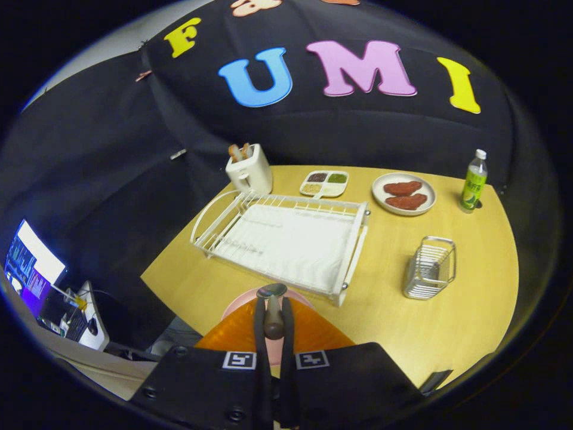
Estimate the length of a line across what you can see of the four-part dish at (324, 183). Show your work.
Real size ≈ 16.0 cm
Edges: (301, 184), (347, 184)
Size in pixels = 347 − 301 = 46 px
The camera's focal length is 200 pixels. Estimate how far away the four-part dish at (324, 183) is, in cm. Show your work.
Depth = focal length × real size ÷ size in pixels = 200 × 16.0 ÷ 46 = 69.6 cm
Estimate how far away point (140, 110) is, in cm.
68.3
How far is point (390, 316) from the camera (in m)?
0.273
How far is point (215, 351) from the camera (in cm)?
6.3
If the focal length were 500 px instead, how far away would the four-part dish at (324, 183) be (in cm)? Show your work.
Depth = focal length × real size ÷ size in pixels = 500 × 16.0 ÷ 46 = 173.9 cm
